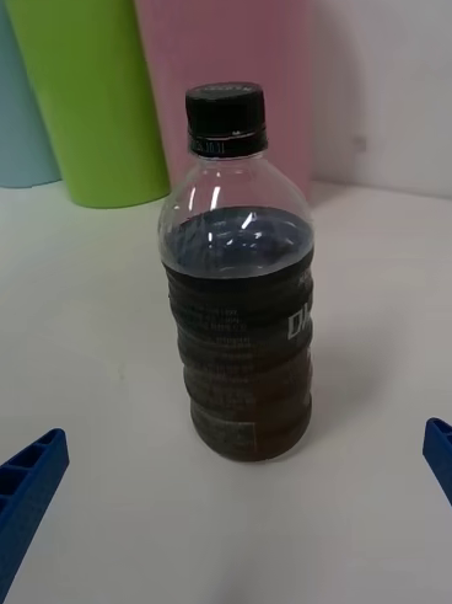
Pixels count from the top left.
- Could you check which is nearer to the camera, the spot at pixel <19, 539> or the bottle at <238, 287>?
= spot at pixel <19, 539>
